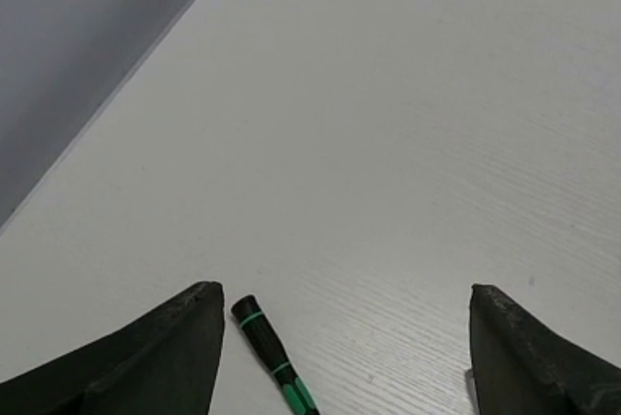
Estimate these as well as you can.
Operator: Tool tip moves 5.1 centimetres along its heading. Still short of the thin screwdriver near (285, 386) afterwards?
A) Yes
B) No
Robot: A
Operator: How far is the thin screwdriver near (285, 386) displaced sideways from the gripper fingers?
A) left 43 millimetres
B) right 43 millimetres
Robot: A
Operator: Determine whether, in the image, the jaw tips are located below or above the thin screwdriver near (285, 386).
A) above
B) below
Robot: A
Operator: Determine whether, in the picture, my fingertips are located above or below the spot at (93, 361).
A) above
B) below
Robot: A
